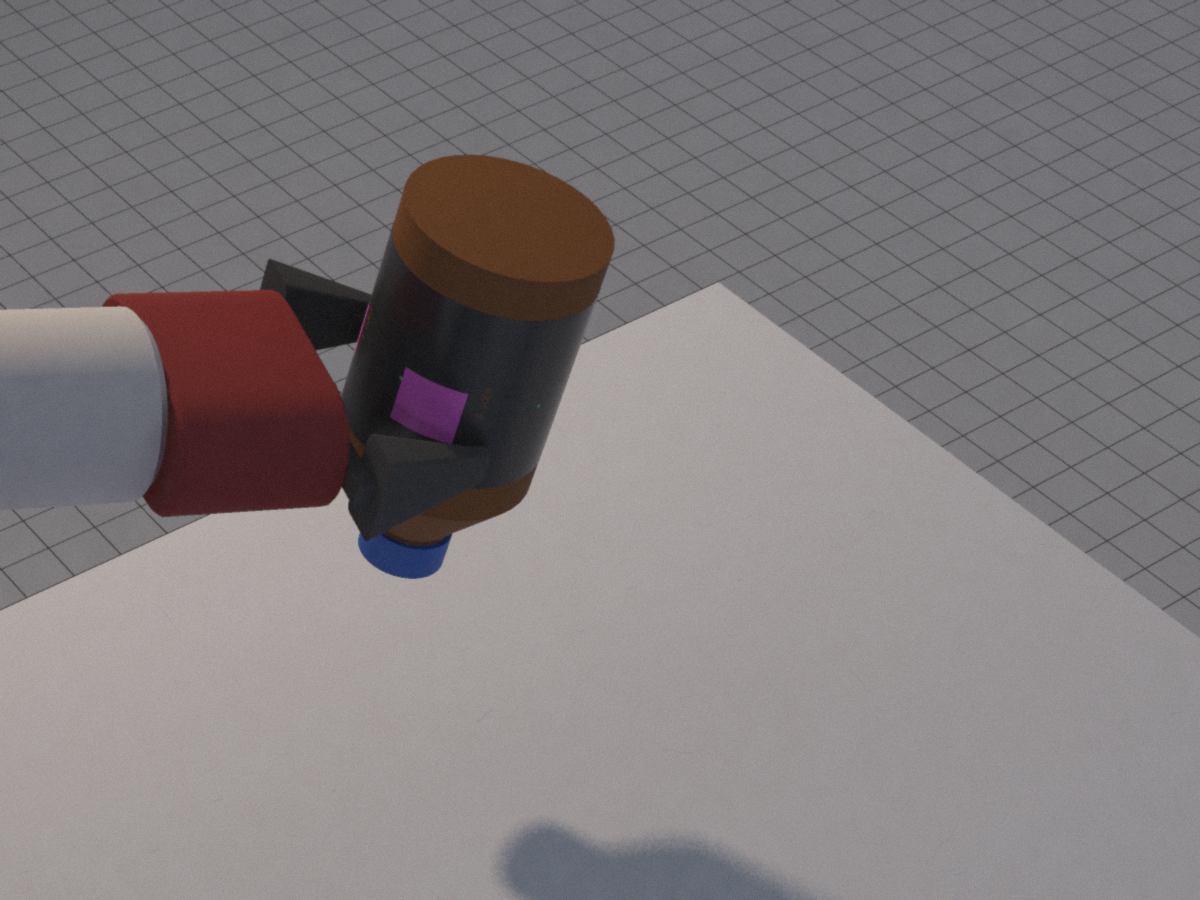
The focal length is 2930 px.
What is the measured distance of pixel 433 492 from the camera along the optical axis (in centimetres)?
91.3

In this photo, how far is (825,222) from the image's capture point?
2943 millimetres

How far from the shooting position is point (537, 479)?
45.62 inches

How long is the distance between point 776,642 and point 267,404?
27.3 centimetres

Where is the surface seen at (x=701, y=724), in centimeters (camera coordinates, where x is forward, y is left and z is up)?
(105.1, -3.6, -9.9)

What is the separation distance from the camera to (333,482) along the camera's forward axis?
35.37 inches

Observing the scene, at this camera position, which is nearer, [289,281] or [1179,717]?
[289,281]

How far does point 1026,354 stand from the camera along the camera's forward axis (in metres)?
2.771

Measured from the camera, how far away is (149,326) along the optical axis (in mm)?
897

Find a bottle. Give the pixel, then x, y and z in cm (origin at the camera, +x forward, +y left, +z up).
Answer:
(474,333), at (90.1, 3.9, 3.6)

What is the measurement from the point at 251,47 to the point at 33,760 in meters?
2.249

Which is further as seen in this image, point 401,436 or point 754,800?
point 754,800

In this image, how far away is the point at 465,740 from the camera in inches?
41.16

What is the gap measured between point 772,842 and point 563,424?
24.3cm

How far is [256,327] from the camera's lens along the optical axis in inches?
35.96

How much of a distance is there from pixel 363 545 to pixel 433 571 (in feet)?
0.083

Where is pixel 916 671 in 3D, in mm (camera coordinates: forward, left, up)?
(1072, -116, -81)
